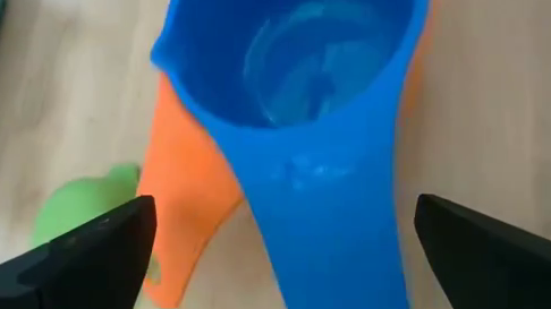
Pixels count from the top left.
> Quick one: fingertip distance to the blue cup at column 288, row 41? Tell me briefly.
roughly 71 mm
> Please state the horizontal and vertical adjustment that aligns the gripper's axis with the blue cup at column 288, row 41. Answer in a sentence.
You'd move 3 mm to the right and 47 mm up.
